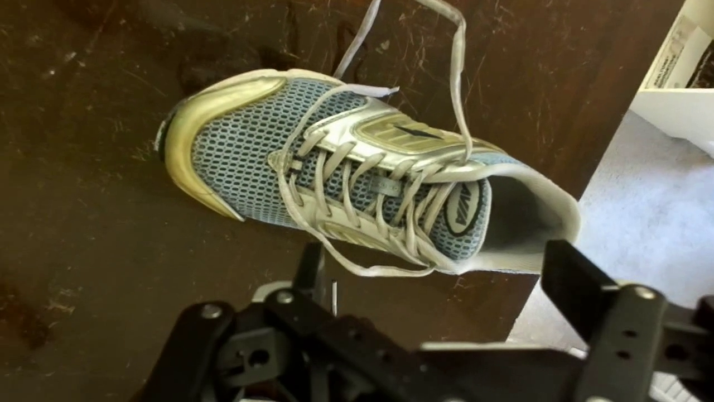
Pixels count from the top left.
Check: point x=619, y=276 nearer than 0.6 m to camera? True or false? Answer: false
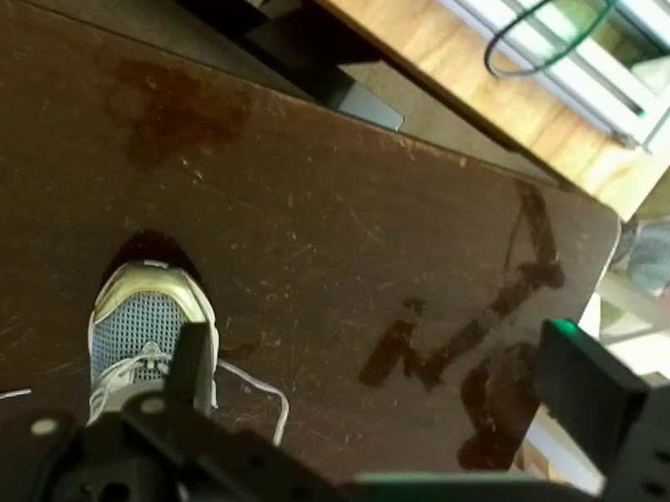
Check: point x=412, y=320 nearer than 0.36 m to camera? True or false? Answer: false
